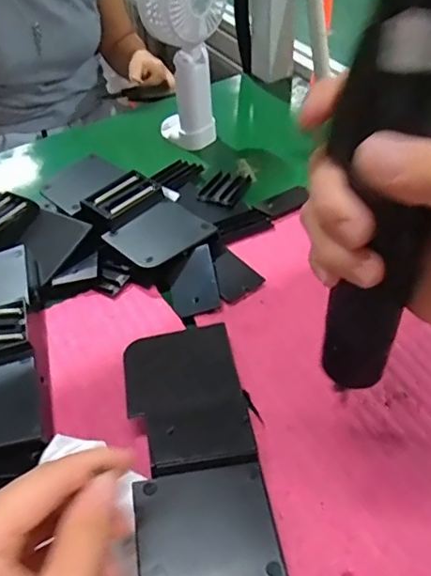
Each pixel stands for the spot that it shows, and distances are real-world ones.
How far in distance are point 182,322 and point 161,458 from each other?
12.4 centimetres

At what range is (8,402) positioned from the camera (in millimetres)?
346

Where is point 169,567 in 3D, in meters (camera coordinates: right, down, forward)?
(-0.023, 0.136, 0.276)

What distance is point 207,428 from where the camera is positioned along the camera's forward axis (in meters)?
0.320

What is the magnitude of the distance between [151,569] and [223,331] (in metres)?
0.156

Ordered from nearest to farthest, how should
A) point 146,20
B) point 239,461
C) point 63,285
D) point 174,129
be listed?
point 239,461 → point 63,285 → point 146,20 → point 174,129

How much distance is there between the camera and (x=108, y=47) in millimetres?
952

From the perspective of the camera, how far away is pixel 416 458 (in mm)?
333

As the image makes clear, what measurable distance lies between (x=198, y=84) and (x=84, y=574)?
0.460 metres

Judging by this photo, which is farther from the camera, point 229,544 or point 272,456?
point 272,456

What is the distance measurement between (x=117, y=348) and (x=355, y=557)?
0.201 metres

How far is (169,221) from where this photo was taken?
0.456 metres

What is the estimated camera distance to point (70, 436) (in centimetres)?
34.3

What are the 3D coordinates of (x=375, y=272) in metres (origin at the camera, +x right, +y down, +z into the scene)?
(0.064, -0.007, 0.225)

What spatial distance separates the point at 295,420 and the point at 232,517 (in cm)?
8.1

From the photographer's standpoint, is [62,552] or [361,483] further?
[361,483]

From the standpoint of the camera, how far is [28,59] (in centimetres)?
84.3

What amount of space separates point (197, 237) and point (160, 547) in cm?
23.2

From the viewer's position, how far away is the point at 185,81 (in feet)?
1.784

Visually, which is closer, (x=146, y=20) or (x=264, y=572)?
(x=264, y=572)

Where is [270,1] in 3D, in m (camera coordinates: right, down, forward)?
(0.065, -0.333, 0.632)

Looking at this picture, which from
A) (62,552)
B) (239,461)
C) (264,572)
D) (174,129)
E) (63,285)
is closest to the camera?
(62,552)

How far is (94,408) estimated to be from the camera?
36.0 centimetres
